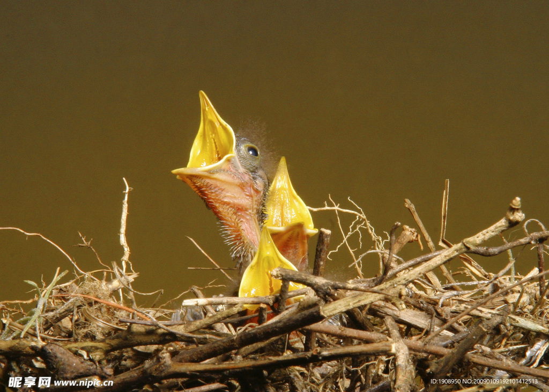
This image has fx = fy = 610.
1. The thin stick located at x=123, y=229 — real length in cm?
3.5 cm or so.
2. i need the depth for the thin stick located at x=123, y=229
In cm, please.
22.5 cm, roughly.
